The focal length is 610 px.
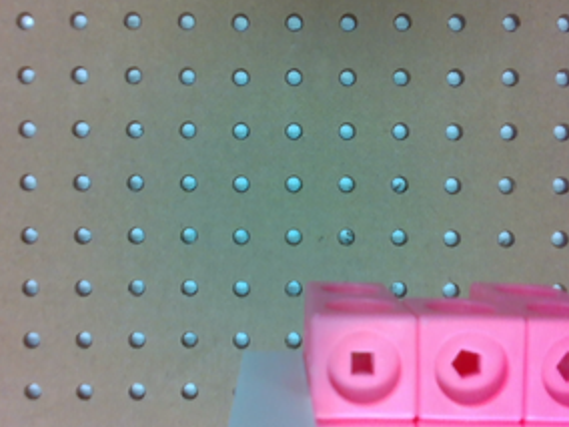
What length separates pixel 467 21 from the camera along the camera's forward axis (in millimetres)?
288

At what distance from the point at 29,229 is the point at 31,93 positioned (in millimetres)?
65

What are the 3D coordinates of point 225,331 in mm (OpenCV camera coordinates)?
(-29, 57, 298)

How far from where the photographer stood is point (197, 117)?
0.293 metres

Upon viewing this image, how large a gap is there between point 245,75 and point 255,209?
0.064 meters

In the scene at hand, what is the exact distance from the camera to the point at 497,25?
288mm

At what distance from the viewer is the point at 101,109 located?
294 millimetres

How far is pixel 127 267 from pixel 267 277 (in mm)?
68

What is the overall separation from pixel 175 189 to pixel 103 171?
0.116 feet

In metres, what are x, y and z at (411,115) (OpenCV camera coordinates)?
(0.060, -0.047, 0.291)

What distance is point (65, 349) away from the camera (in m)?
0.301

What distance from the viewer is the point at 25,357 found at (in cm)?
30.1

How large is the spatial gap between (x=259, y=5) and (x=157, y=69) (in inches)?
2.24

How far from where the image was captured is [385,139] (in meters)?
0.292

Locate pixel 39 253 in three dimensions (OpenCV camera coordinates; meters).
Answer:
(-0.118, 0.019, 0.298)

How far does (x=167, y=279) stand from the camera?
0.976 feet

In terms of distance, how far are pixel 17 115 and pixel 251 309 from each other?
0.475 feet

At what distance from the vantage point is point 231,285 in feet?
0.975
